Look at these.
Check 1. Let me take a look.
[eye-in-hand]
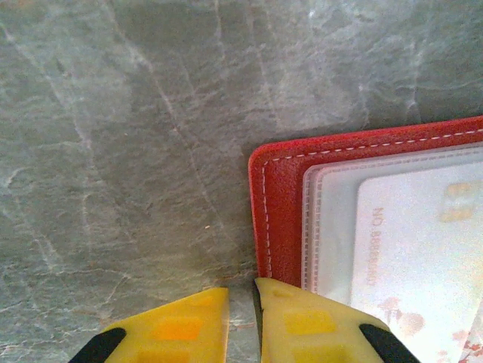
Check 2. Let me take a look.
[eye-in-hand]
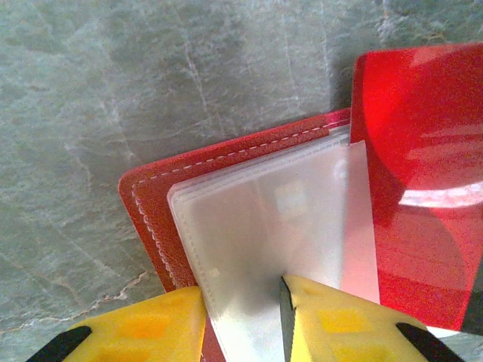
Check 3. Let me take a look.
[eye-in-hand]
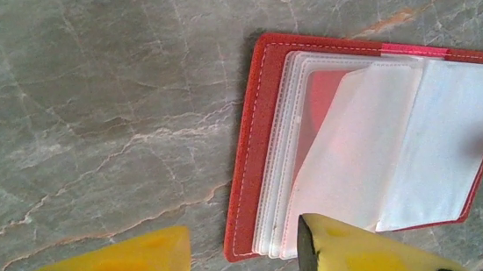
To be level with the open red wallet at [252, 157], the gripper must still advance 4.9cm.
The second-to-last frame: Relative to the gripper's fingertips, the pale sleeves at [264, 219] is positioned 0.6cm right, 2.7cm up and 0.0cm forward.
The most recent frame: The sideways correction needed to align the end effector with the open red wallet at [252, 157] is 0.4cm right.
